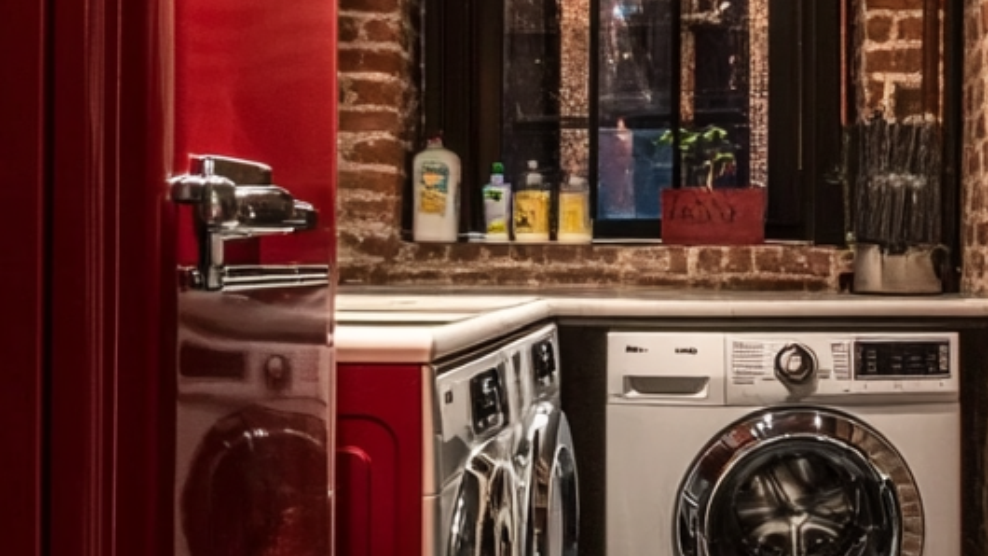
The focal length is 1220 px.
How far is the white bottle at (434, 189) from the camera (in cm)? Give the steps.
Opposite edges: (436, 135), (436, 242)
Physical size ≈ 29.4 cm
Apparent size = 242 − 135 = 107 px
Depth = focal length × physical size / apparent size = 1220 × 29.4 / 107 = 335.2 cm
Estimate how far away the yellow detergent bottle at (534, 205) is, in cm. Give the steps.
Opposite edges: (532, 159), (532, 242)
Physical size ≈ 23.6 cm
Apparent size = 242 − 159 = 83 px
Depth = focal length × physical size / apparent size = 1220 × 23.6 / 83 = 346.9 cm
